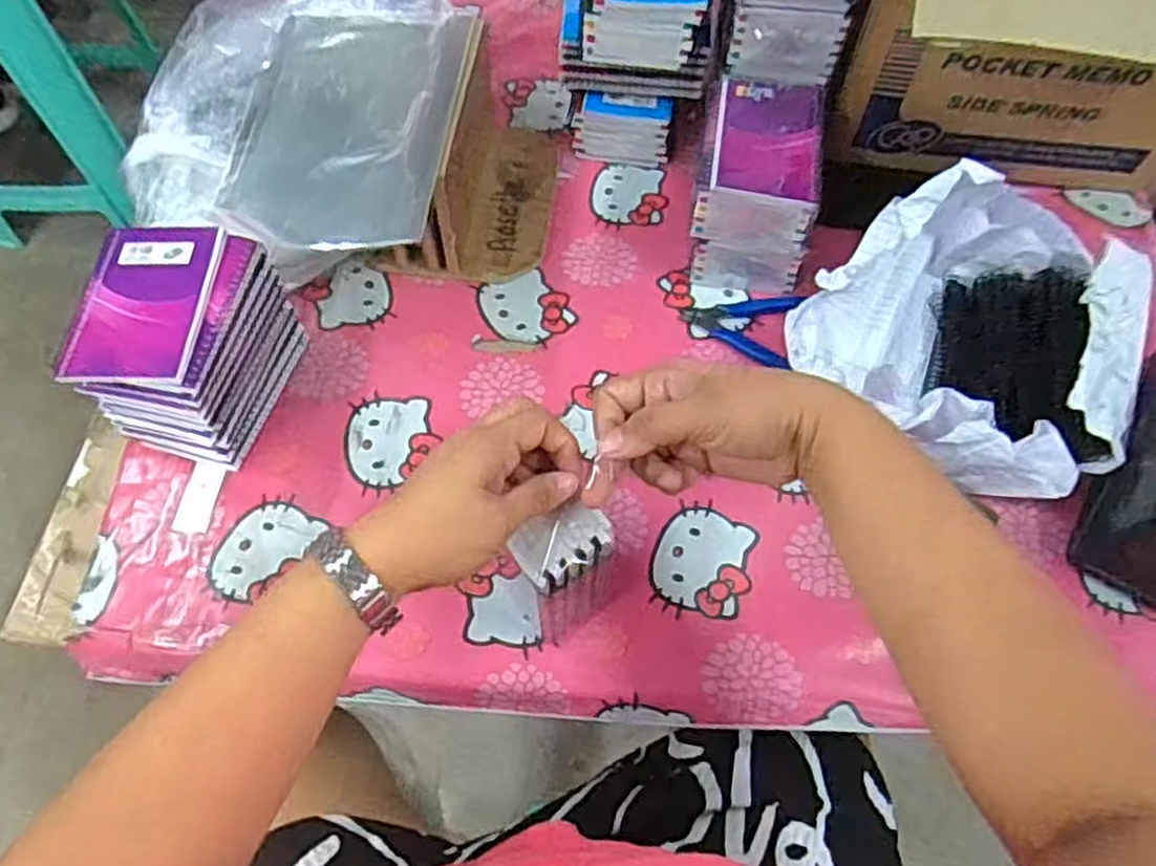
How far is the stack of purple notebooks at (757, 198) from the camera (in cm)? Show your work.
Edge pixels: (770, 84), (746, 292)
Real size ≈ 18.1 cm
Size in the image = √((770 - 746)² + (292 - 84)²) = 209 px
Focal length ≈ 780 px
Distance = focal length · real size / size in the image = 780 · 18.1 / 209 = 67.6 cm
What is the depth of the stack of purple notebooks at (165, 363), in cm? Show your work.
Edge pixels: (228, 233), (146, 444)
Real size ≈ 17.1 cm
Size in the image = √((228 - 146)² + (444 - 233)²) = 226 px
Distance = focal length · real size / size in the image = 780 · 17.1 / 226 = 59.0 cm
